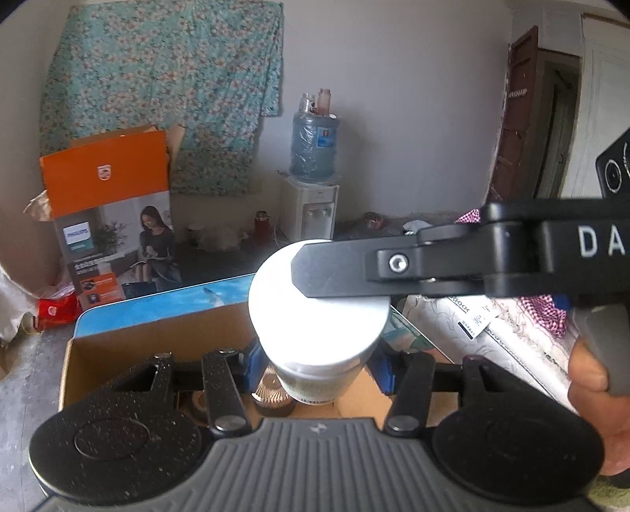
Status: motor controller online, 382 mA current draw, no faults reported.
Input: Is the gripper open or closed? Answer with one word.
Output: Open
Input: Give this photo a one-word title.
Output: Gripper
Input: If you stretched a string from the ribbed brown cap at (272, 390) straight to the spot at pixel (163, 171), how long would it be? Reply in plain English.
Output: The ribbed brown cap at (272, 390) and the spot at pixel (163, 171) sit about 84.8 cm from each other.
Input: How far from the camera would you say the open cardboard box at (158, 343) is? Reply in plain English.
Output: Along the camera's viewing axis, the open cardboard box at (158, 343) is 32.6 cm out.
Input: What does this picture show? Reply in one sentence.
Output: A black gripper is in front of an open cardboard box in a room with a water dispenser, an orange-topped carton and a floral cloth hanging on the wall, with a round white object in the foreground.
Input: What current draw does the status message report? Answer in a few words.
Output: 382 mA
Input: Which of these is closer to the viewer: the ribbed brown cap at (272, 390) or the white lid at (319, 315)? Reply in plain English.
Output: Looking at the ribbed brown cap at (272, 390) and the white lid at (319, 315), what sits nearer the lens is the white lid.
